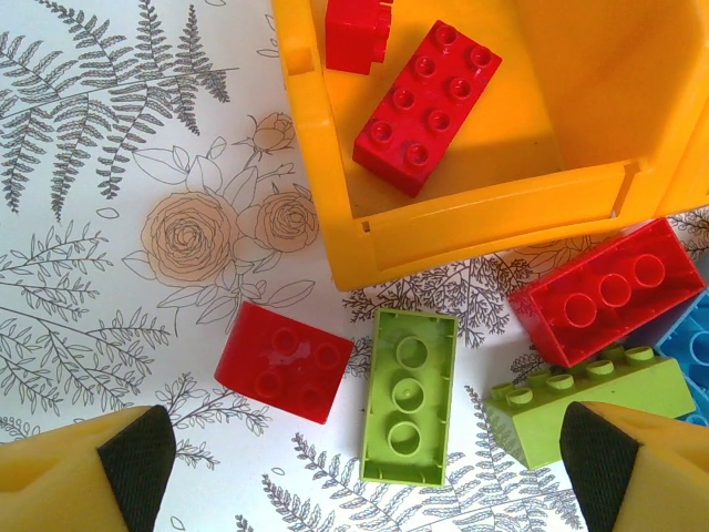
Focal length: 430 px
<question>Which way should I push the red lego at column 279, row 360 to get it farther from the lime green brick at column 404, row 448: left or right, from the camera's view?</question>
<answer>Left.</answer>
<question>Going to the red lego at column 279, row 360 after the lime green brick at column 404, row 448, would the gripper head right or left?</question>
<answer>Left.</answer>
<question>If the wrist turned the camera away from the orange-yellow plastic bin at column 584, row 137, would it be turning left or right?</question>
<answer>Left.</answer>
